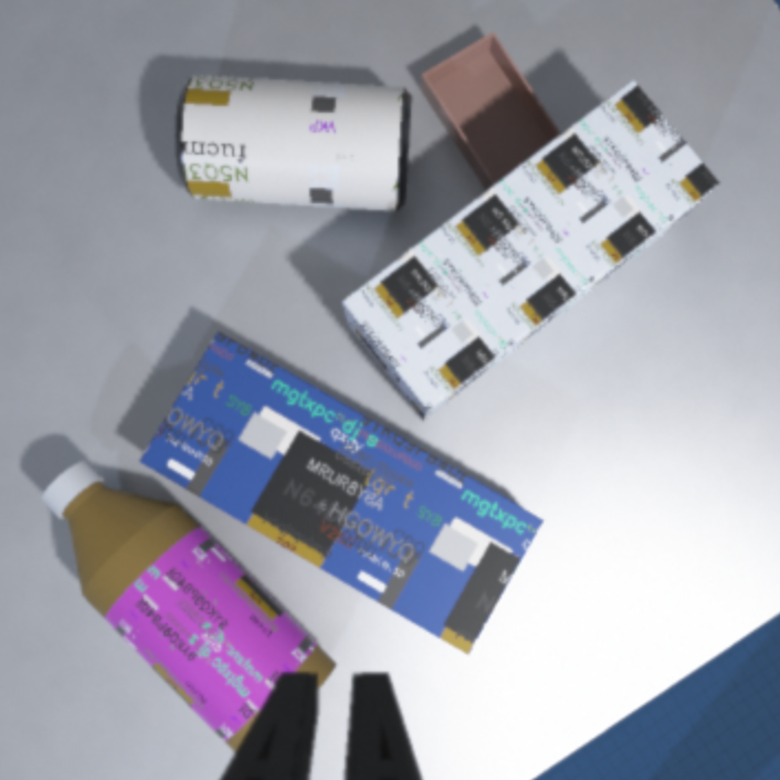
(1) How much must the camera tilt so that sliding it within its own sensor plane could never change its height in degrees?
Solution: 6°
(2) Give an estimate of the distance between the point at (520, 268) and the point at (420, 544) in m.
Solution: 0.150 meters
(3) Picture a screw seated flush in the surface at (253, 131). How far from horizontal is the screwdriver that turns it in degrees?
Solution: 78°
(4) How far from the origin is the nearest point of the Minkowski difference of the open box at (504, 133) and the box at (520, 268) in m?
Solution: 0.006 meters
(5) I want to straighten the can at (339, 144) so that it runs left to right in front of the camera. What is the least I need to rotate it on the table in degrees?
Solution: 4°
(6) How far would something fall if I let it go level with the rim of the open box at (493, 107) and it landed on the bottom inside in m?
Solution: 0.020 meters
